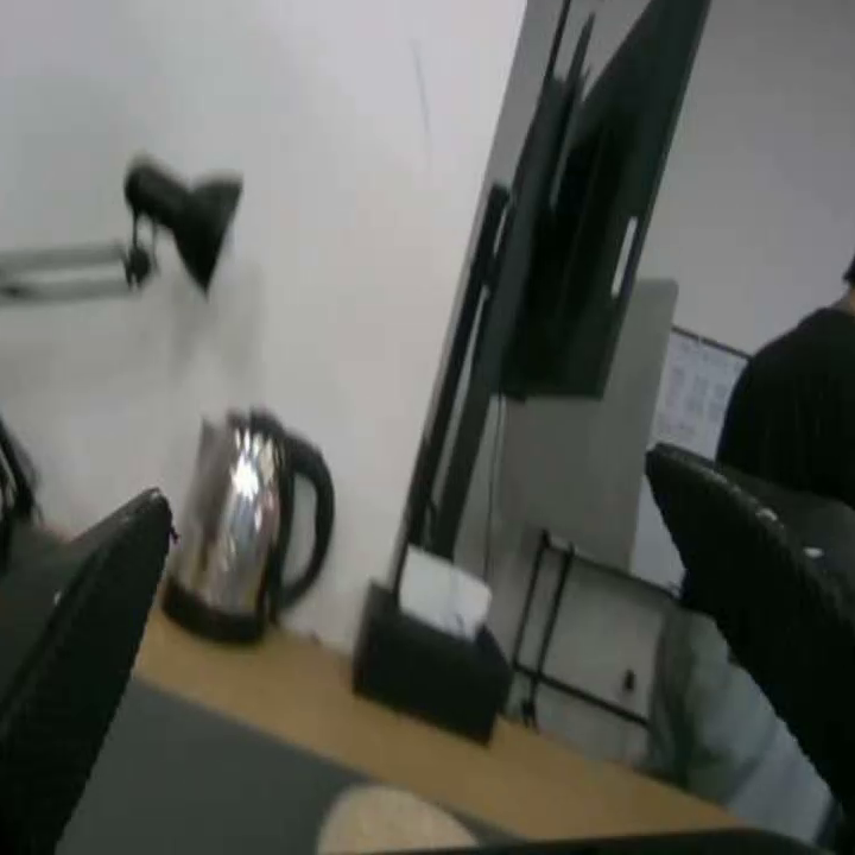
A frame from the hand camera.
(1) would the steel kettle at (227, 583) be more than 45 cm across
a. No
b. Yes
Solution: a.
